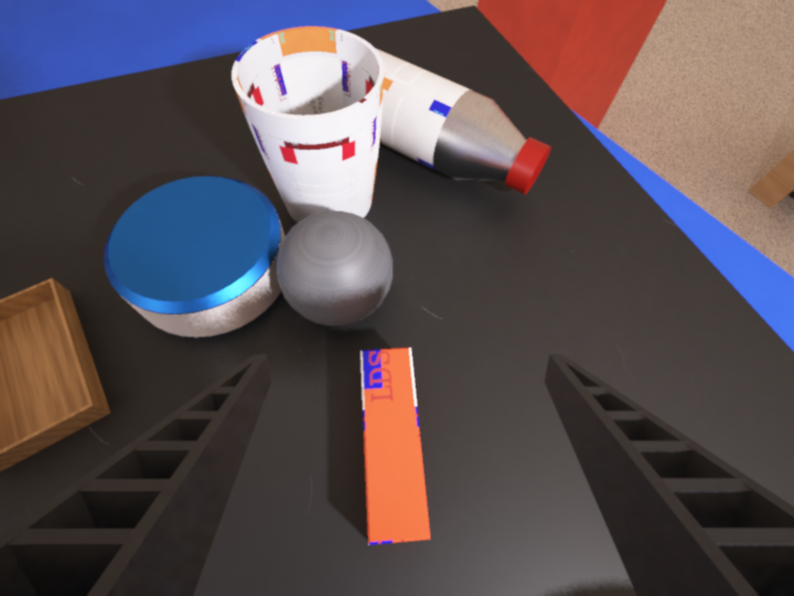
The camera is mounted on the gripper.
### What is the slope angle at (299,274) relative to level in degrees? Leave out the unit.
48

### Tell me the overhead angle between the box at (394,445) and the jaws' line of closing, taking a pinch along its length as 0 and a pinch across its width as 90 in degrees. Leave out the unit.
85

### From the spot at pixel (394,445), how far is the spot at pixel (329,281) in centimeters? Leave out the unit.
7.3

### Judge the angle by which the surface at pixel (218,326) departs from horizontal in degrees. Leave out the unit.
90

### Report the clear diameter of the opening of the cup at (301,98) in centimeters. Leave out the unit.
6.5

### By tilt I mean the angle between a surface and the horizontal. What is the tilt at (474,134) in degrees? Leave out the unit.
45

